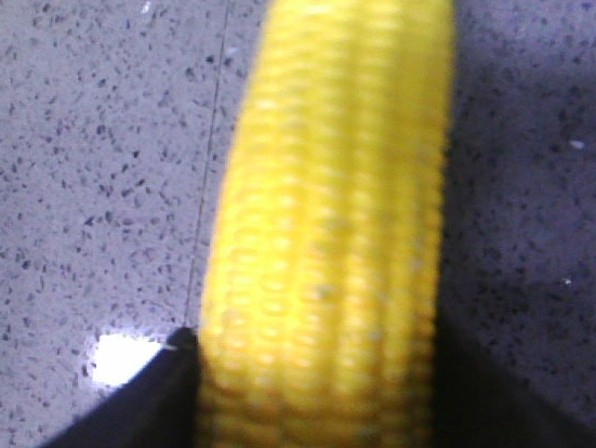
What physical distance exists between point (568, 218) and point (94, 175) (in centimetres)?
12.6

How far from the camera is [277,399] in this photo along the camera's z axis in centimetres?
9.3

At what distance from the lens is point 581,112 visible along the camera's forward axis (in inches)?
5.21

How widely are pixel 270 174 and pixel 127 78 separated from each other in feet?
0.25

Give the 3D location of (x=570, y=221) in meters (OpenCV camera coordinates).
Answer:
(0.067, -0.001, 0.131)

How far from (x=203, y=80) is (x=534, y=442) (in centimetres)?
11.9

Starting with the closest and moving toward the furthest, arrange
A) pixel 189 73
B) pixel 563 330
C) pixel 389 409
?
pixel 389 409, pixel 563 330, pixel 189 73

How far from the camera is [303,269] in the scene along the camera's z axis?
3.74 inches

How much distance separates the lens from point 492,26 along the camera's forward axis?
5.43 inches

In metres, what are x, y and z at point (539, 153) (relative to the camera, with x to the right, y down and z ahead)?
(0.060, -0.018, 0.133)

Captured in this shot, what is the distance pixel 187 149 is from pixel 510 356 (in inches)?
3.91

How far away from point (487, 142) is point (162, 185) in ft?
0.29

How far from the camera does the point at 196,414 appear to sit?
0.322ft

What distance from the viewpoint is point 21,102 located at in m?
0.16

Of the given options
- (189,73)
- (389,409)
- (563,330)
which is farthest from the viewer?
(189,73)

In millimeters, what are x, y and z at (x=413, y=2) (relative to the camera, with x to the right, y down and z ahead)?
(22, -41, 99)

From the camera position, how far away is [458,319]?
133mm

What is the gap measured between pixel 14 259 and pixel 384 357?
4.49 inches

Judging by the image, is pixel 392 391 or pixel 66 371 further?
pixel 66 371

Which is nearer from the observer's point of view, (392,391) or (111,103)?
(392,391)

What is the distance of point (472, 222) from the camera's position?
13.4 centimetres

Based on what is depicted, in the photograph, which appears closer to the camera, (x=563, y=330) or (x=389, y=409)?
(x=389, y=409)

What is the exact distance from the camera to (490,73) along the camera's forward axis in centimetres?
13.7
